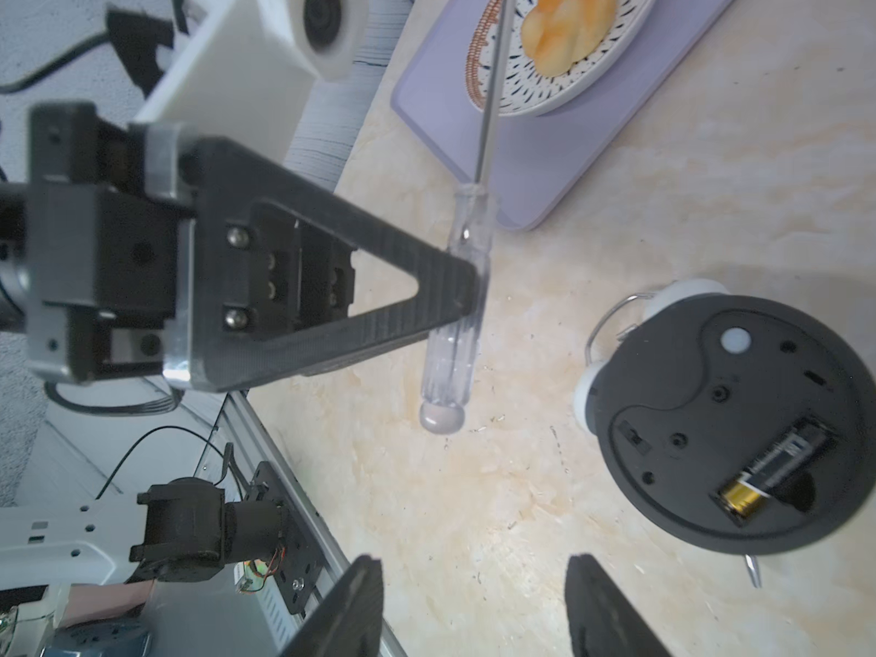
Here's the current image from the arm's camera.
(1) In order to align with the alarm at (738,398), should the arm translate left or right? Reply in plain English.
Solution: Right, judging by the image.
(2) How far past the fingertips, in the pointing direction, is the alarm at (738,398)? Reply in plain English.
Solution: The alarm at (738,398) is 8.1 centimetres ahead.
